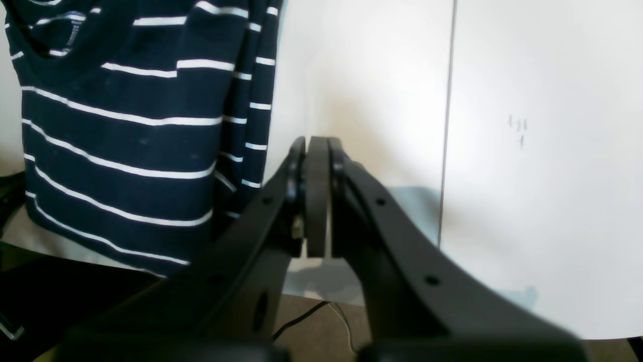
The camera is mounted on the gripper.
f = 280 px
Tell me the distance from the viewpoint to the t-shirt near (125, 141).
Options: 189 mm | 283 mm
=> 189 mm
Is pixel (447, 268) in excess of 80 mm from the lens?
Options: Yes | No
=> No
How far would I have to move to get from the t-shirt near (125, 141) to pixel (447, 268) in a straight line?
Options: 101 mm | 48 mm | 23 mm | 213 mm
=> 213 mm
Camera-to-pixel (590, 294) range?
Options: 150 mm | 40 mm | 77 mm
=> 150 mm
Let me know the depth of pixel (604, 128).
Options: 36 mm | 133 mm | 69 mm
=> 133 mm
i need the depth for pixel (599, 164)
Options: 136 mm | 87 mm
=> 136 mm
